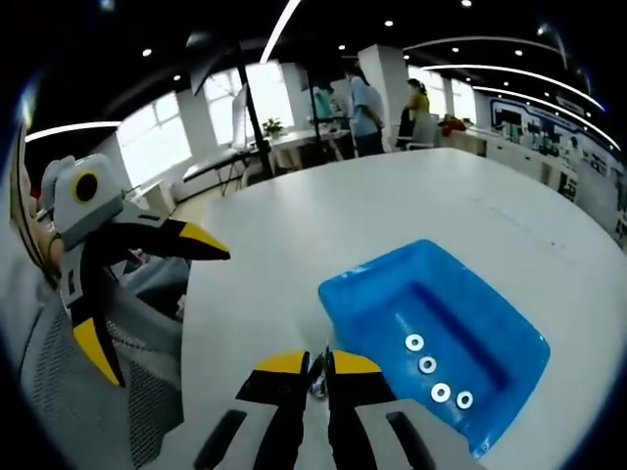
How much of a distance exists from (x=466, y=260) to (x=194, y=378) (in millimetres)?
342

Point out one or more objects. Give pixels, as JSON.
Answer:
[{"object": "tweezers", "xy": [315, 374]}]

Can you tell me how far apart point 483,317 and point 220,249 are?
0.222 m

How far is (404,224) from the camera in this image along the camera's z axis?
305 millimetres

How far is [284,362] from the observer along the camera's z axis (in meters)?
0.083

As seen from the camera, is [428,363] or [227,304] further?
[227,304]

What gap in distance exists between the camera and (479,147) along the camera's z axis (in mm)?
1835

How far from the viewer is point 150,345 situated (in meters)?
0.150

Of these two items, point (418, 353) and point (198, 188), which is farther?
point (198, 188)

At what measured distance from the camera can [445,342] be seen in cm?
14.4

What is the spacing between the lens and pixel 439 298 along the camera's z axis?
0.174 metres

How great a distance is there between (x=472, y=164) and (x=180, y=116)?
4.334 meters

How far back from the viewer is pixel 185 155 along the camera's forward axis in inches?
121.50

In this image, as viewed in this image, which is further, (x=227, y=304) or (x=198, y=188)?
(x=198, y=188)

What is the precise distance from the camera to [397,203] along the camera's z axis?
368mm

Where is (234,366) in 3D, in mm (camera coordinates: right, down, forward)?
(-76, 109, 161)

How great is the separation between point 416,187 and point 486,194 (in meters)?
0.188

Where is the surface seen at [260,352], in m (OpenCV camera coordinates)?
(-0.052, 0.096, 0.172)
